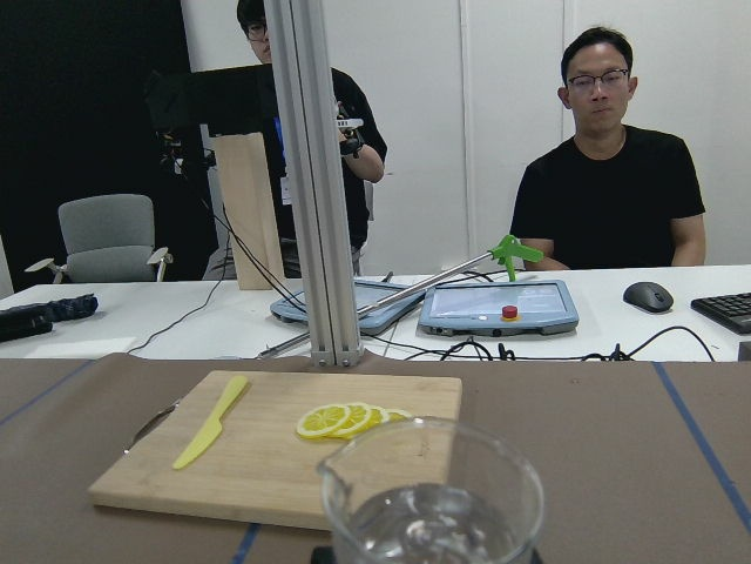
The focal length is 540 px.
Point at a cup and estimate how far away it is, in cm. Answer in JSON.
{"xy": [420, 490], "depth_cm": 13.9}
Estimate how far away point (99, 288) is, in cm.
157.7
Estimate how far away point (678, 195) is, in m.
1.49
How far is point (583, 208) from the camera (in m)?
1.54
